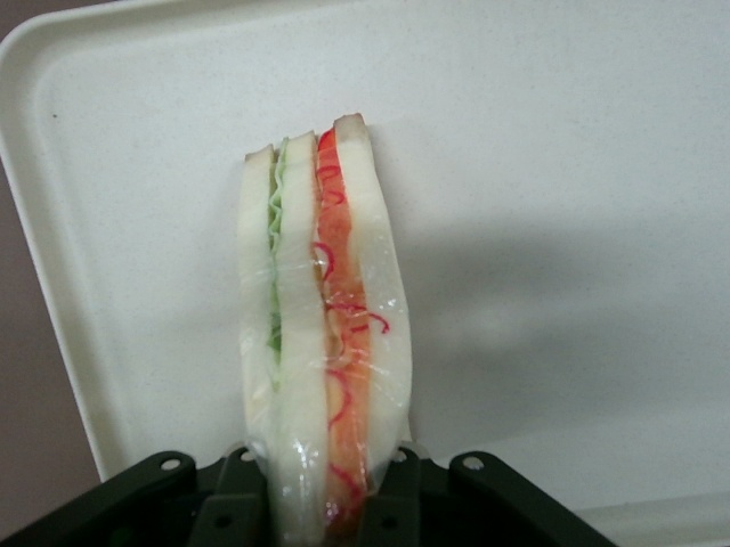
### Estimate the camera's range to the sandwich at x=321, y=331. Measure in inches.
4.5 in

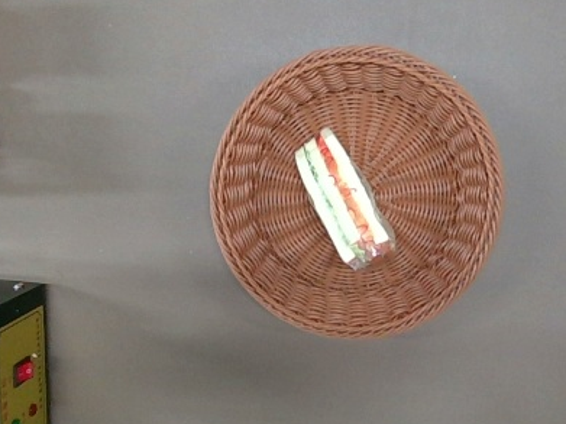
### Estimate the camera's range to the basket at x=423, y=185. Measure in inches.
23.4 in

